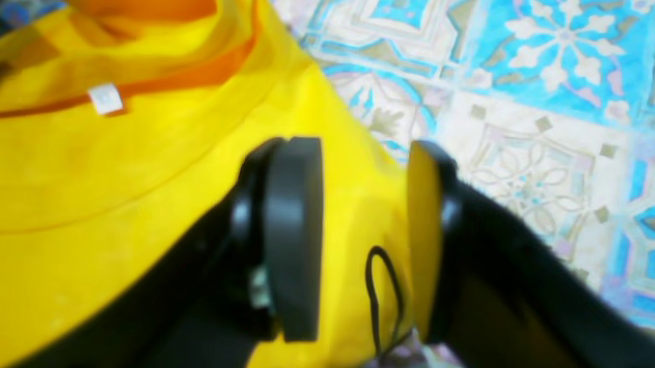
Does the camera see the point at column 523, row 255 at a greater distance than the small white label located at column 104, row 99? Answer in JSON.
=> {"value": false}
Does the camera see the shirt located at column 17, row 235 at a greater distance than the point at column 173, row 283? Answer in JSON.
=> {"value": true}
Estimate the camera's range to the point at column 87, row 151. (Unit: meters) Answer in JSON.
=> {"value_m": 0.232}
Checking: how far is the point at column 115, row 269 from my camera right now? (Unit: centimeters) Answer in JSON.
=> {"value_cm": 21.4}
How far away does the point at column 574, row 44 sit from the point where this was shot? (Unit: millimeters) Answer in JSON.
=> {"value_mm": 243}
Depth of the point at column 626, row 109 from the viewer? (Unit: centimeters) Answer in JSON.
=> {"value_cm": 22.9}
